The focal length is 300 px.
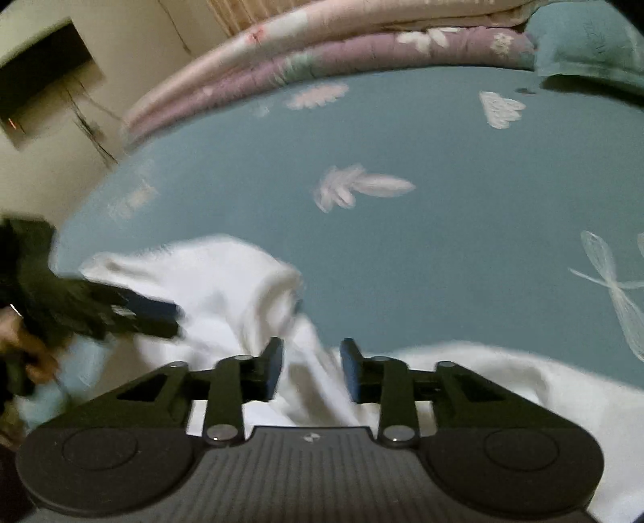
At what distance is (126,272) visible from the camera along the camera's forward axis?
390 mm

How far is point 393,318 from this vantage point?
0.212 metres

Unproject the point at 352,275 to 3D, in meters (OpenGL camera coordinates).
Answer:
(0.035, 0.003, -0.250)

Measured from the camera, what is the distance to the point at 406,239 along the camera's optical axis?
9.95 inches

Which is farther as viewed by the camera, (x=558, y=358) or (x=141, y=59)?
(x=141, y=59)

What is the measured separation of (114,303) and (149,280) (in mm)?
108

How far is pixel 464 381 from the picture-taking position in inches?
3.10

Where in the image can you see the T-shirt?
(241, 290)

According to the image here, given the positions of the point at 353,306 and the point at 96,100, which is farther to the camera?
the point at 96,100

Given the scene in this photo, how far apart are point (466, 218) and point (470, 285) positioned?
0.074 meters

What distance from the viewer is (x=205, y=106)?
84.4cm

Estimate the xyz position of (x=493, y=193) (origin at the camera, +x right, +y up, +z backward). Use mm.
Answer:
(179, 83, -247)

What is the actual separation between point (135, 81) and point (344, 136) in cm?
209.7

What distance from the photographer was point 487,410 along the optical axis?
5.9cm

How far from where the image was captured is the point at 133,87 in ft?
5.021

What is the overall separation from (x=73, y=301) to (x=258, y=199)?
0.860 ft

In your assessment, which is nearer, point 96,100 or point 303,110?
point 303,110

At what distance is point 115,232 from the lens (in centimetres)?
53.7
